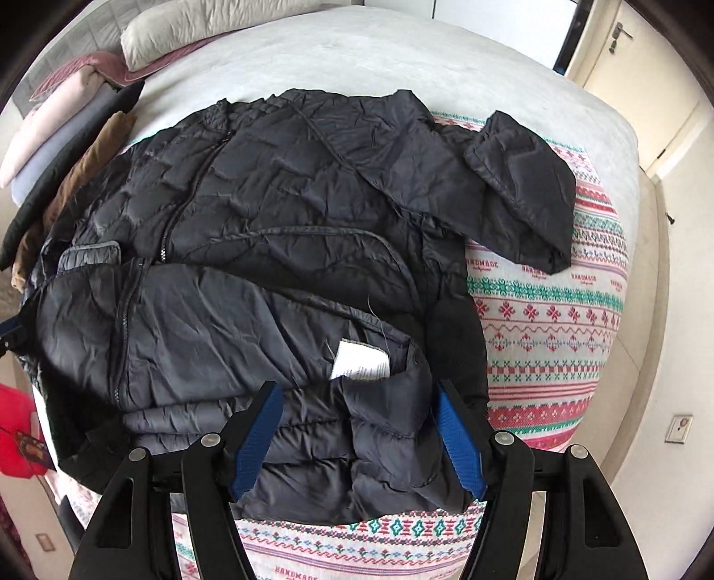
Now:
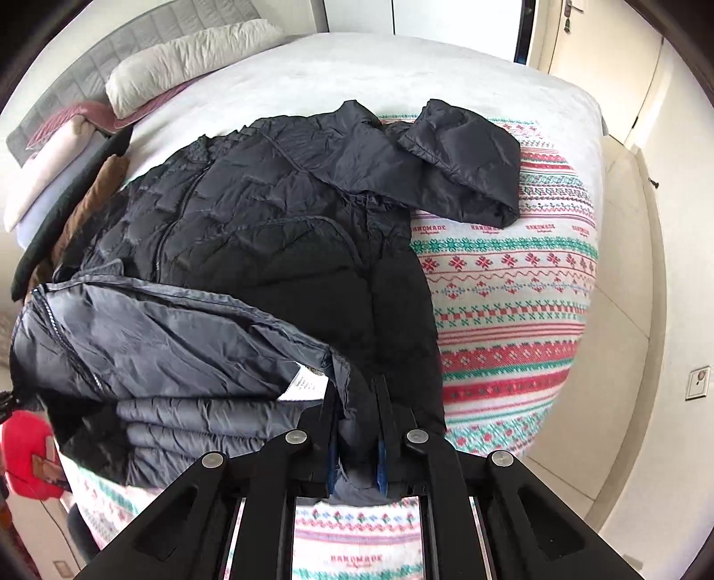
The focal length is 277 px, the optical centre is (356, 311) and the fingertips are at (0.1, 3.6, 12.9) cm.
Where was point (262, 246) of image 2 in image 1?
[300, 260]
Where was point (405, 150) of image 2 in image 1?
[470, 168]
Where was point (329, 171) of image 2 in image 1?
[381, 175]
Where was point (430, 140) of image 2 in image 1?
[498, 163]
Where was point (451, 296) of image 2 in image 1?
[497, 347]
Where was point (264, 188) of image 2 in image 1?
[300, 181]
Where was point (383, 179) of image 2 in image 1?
[448, 201]
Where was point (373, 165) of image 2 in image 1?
[436, 181]
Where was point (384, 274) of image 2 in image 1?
[442, 319]
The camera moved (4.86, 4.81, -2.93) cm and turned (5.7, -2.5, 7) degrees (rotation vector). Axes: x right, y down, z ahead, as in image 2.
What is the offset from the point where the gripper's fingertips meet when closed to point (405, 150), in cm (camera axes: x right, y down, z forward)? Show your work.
In image 1: (470, 168)
Lens distortion: too large to triangulate
Depth ≈ 25.9 cm
Right of the camera ≈ 5.3 cm
Down from the camera ≈ -17.4 cm
From the fingertips = (right, down, depth) − fingertips = (5.3, -17.4, 25.9) − (0.1, 3.6, 12.9) = (5.2, -21.0, 13.0) cm
Would the fingertips close on that exact spot? no
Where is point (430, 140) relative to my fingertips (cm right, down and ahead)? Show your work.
In image 1: (498, 163)
Lens distortion: too large to triangulate
Depth ≈ 25.3 cm
Right of the camera ≈ 8.0 cm
Down from the camera ≈ -18.7 cm
From the fingertips = (right, down, depth) − fingertips = (8.0, -18.7, 25.3) − (0.1, 3.6, 12.9) = (7.9, -22.3, 12.4) cm
Would the fingertips close on that exact spot? no
